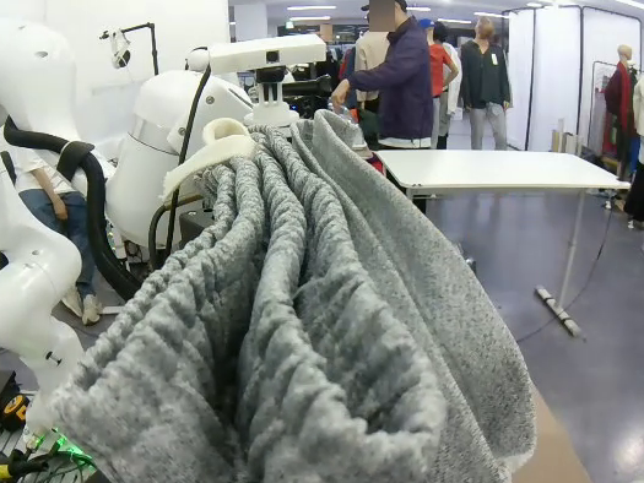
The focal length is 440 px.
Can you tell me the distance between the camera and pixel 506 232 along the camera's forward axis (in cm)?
334.7

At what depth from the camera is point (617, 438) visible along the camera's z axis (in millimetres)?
1422

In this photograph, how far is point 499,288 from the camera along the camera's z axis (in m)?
2.567

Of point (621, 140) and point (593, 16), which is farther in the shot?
point (593, 16)

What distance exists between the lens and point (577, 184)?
1.713 metres

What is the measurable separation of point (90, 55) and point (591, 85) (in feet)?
17.229

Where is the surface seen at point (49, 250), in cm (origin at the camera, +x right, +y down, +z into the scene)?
(-45.8, 1.1, 65.4)

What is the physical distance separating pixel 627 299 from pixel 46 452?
9.693ft

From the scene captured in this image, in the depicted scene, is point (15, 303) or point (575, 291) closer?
point (15, 303)

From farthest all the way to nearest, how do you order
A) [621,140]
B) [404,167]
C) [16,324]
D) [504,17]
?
[504,17] → [621,140] → [404,167] → [16,324]

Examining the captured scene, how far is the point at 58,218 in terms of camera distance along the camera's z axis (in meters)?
2.454

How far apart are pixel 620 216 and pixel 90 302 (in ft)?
14.530

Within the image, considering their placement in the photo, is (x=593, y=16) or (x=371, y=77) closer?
(x=371, y=77)

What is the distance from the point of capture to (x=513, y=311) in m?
2.319

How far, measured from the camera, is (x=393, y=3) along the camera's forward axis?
2.273 metres

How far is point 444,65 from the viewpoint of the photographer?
3725 mm

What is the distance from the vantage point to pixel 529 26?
17.153 ft

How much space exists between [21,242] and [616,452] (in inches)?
79.47

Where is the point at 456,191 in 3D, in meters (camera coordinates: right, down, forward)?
(0.534, -0.199, 1.704)

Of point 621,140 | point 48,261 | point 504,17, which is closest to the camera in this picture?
point 48,261

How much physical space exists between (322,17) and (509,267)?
4.450 m

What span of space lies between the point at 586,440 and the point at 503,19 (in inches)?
237.70

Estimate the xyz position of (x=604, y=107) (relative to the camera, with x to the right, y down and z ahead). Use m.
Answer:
(3.136, -1.519, 4.098)
